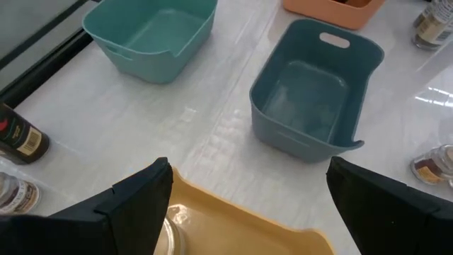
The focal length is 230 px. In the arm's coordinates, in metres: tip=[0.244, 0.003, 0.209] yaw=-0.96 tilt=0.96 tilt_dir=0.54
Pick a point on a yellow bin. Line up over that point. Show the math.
Yellow bin: pixel (233, 219)
Spot straight below the gripper: (221, 240)
Gap right in the picture: about 0.013 m
Gap up in the picture: about 0.020 m
Picture right, in the arm's axes = (cos(yaw), sin(yaw)) = (cos(-0.96), sin(-0.96)) = (0.574, -0.819)
Picture up, in the arm's axes = (-sin(yaw), cos(yaw)) = (0.819, 0.574)
Move = gap right * picture right + gap up * picture up = 0.013 * (0.574, -0.819) + 0.020 * (0.819, 0.574) = (0.024, 0.001) m
New position = tip + move = (0.244, 0.003) + (0.024, 0.001) = (0.268, 0.004) m
Length of the move = sqrt(0.024^2 + 0.001^2) = 0.024 m
Lined up already (within 0.02 m)? 0.024 >= 0.02, so no
